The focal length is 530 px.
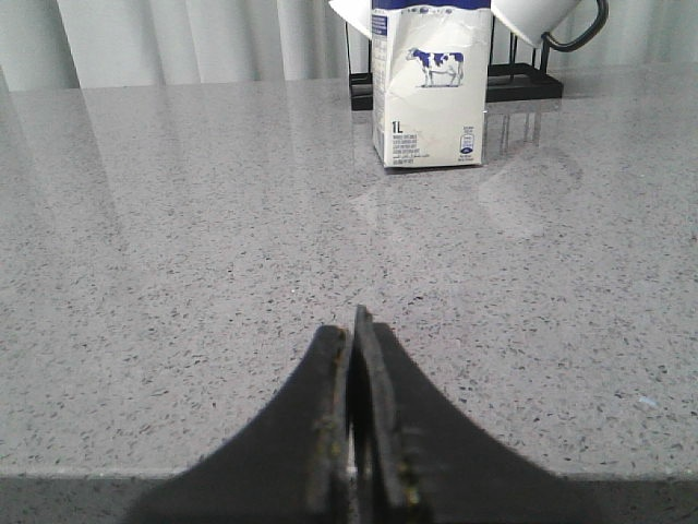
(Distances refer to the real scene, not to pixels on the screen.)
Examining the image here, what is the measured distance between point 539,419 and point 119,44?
2.431ft

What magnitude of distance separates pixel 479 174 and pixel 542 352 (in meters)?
0.200

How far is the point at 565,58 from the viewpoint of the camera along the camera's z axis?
75.8 cm

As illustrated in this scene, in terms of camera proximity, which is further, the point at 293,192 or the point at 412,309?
the point at 293,192

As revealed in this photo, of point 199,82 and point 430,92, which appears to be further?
point 199,82

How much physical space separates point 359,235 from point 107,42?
23.33 inches

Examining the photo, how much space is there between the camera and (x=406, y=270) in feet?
0.921

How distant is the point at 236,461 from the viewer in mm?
66

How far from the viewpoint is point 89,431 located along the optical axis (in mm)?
195

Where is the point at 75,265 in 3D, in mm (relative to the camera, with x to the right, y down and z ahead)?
(-155, 16, 305)

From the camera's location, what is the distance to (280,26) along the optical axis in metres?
0.721

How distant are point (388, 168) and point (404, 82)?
0.069 m

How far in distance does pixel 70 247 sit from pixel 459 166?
274mm

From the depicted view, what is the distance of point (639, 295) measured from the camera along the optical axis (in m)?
0.250

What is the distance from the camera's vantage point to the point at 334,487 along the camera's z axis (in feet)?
0.206

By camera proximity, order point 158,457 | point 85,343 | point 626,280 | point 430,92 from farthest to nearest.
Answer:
1. point 430,92
2. point 626,280
3. point 85,343
4. point 158,457

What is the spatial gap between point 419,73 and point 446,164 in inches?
2.80

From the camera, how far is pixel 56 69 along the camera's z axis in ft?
2.484

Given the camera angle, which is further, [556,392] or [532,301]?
[532,301]

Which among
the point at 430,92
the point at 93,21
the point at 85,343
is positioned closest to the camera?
the point at 85,343

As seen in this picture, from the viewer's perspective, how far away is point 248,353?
0.748ft

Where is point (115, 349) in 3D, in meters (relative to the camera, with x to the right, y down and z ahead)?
(-0.103, 0.049, 0.236)

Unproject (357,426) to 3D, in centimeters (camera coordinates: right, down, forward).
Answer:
(0.1, 3.9, 11.1)
